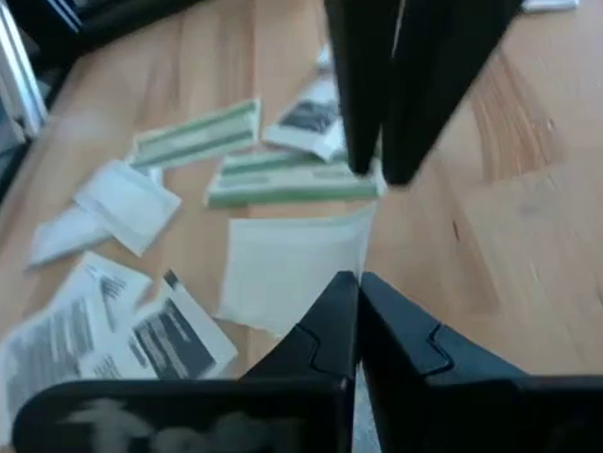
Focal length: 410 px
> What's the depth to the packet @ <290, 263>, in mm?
165
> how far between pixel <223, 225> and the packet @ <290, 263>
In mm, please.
44
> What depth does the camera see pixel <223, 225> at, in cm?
19
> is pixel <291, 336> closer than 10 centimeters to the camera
yes
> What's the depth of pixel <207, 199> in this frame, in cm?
21
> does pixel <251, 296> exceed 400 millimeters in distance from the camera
no
